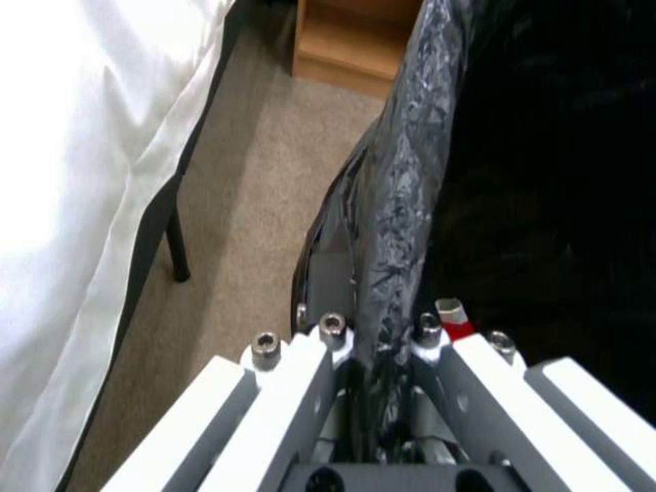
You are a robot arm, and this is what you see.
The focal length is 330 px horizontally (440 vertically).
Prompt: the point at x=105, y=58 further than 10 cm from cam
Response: Yes.

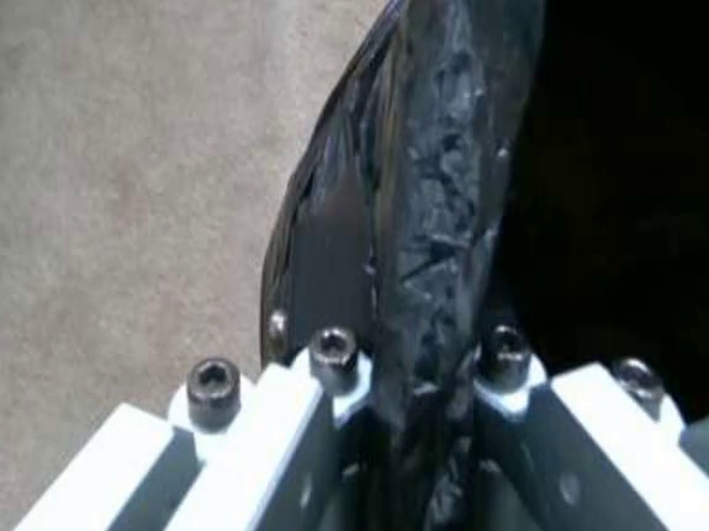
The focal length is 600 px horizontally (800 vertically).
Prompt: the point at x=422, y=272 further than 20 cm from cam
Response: No.

